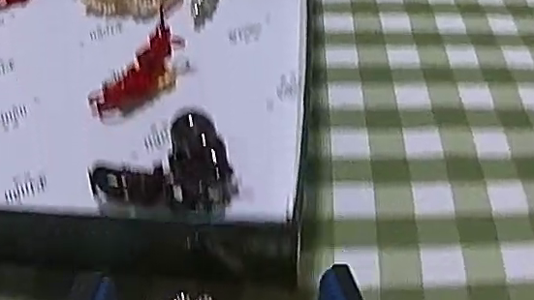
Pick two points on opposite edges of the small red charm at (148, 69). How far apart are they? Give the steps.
Real size ≈ 4.4 cm
Edge pixels: (112, 113), (176, 37)
Apparent size = √((176 − 112)² + (113 − 37)²) = 99 px
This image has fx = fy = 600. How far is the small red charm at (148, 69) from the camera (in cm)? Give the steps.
Depth = focal length × real size ÷ apparent size = 600 × 4.4 ÷ 99 = 26.7 cm
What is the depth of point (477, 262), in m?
0.180
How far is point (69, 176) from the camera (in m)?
0.229
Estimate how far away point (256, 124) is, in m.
0.239
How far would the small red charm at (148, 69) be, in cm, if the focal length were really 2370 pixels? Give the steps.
Depth = focal length × real size ÷ apparent size = 2370 × 4.4 ÷ 99 = 105.3 cm
